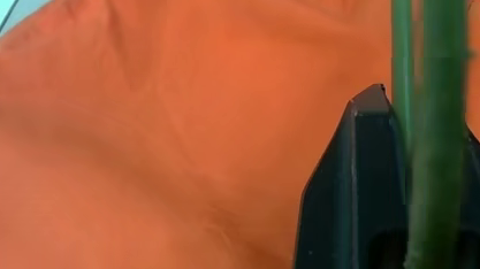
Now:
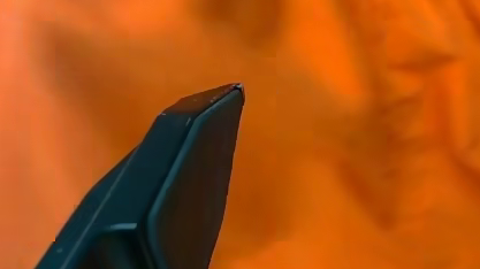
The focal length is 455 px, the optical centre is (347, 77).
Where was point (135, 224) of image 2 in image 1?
on the gripper
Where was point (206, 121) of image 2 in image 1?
on the gripper
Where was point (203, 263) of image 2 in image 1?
on the gripper
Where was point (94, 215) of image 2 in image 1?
on the gripper
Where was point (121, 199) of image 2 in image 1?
on the gripper
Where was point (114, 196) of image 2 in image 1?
on the gripper
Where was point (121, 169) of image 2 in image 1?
on the gripper
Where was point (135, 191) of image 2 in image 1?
on the gripper
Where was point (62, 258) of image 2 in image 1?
on the gripper
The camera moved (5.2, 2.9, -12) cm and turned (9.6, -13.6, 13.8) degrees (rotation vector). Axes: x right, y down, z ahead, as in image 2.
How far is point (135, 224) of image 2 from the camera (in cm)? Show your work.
Match in image 1: it moves with the camera, so can't triangulate
Depth ≈ 5.9 cm
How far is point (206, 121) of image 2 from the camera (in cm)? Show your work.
Match in image 1: it moves with the camera, so can't triangulate
Depth ≈ 8.0 cm
